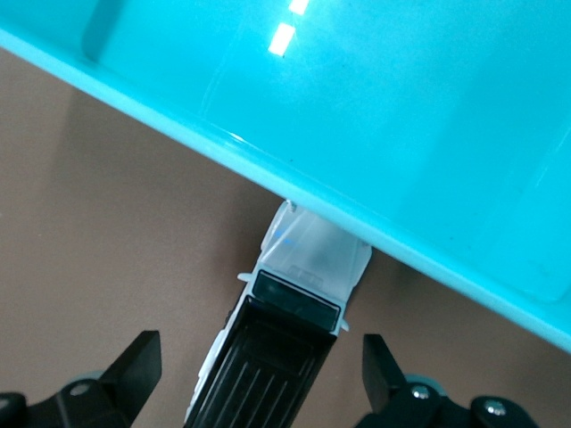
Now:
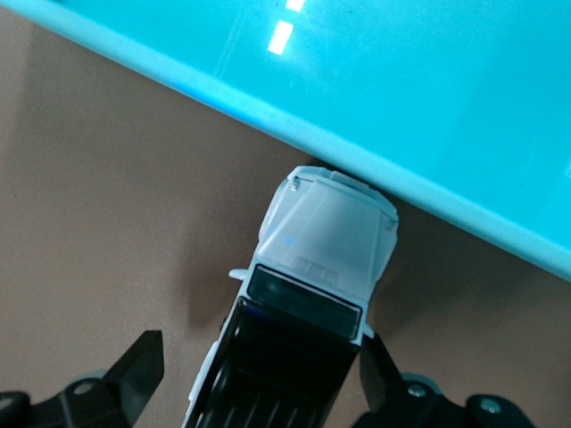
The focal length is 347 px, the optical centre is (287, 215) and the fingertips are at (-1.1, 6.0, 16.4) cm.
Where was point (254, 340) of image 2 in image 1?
[257, 328]
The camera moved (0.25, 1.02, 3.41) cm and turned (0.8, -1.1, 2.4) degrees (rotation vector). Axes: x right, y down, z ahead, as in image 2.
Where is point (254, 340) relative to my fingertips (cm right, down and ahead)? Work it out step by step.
In image 1: (257, 328)
Lens distortion: small
With the camera's turn undone = (257, 328) rotated by (-0.8, 1.1, -2.4) degrees = (268, 334)
Parallax in x = 268 - 254 = 14 px
Pixels from centre = 268 - 287 = -19 px
Depth = (focal length · move right - pixels from centre · move ahead) / parallax = (347 · 0.25 - (-19) · 3.41) / 14 = (86.75 - (-64.79)) / 14 = 151.54 / 14 = 10.8 cm
Right of the camera = (x - centre x) · depth / focal length = (254 - 287) · 10.8 / 347 = -1.0 cm
Down from the camera = (y - centre y) · depth / focal length = (340 - 215) · 10.8 / 347 = 3.9 cm
From the fingertips = (right, down, depth) - fingertips = (-1.0, 3.9, 10.8) - (-1.1, 6.0, 16.4) = (0.1, -2.1, -5.6) cm
Between the fingers? no
